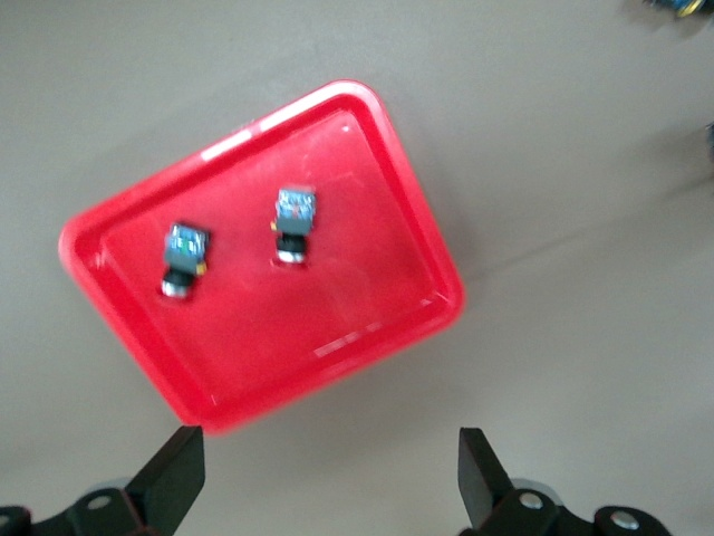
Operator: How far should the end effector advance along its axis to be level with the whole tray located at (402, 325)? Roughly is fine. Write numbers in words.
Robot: twenty-nine centimetres
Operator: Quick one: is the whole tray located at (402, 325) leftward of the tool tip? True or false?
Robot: false
